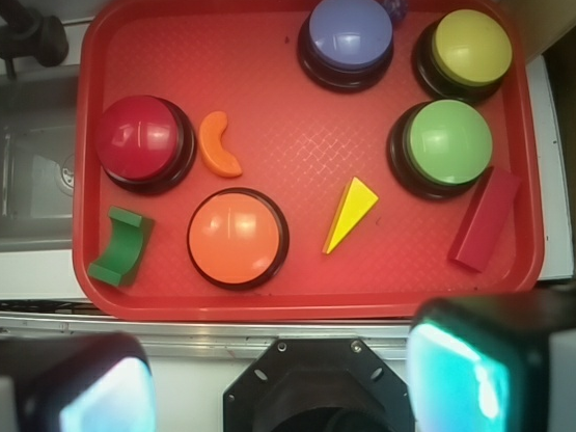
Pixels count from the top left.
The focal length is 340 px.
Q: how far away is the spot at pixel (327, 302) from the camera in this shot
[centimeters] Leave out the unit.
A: 28.3
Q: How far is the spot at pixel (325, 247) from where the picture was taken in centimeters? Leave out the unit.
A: 28.3
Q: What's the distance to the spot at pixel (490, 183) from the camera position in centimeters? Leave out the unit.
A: 29.1
